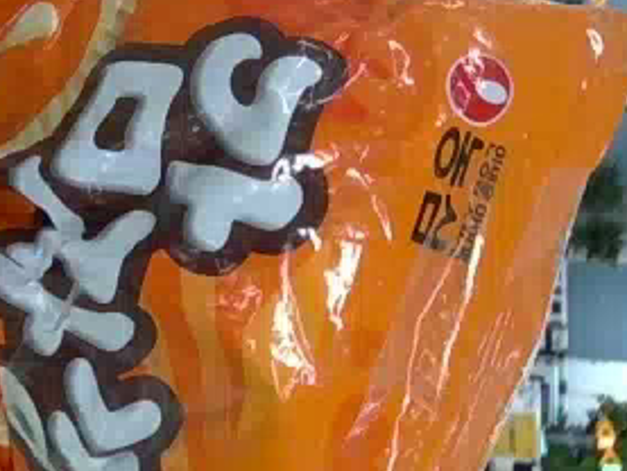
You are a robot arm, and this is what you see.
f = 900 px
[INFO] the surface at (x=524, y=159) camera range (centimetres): 18.4
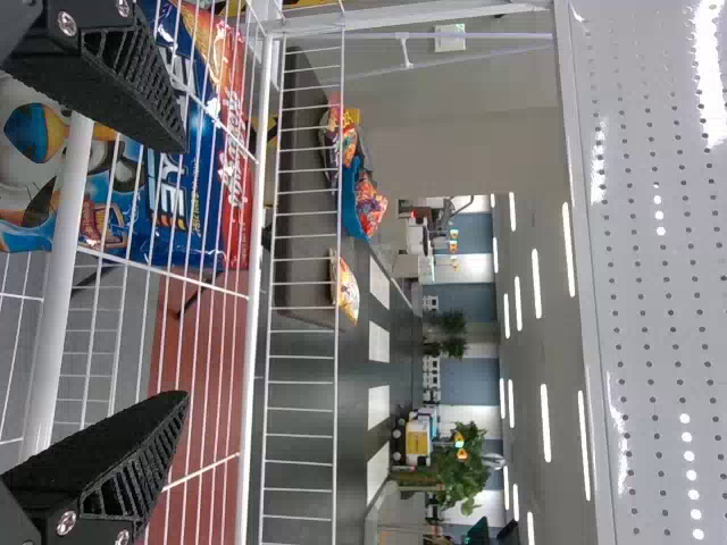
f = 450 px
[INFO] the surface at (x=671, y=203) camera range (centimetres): 43.0
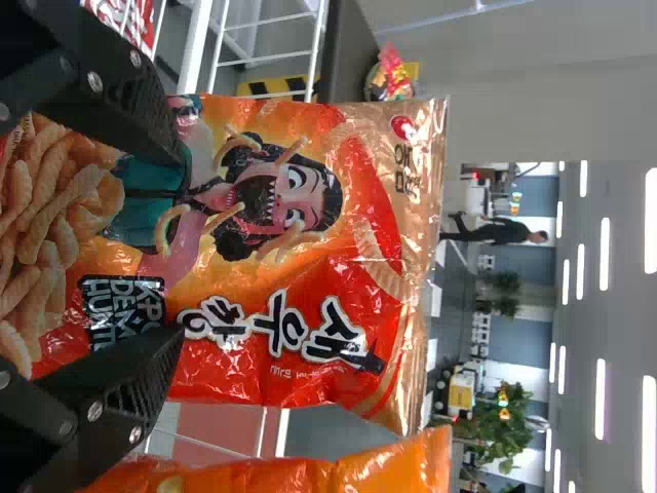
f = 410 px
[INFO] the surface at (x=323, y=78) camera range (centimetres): 93.7
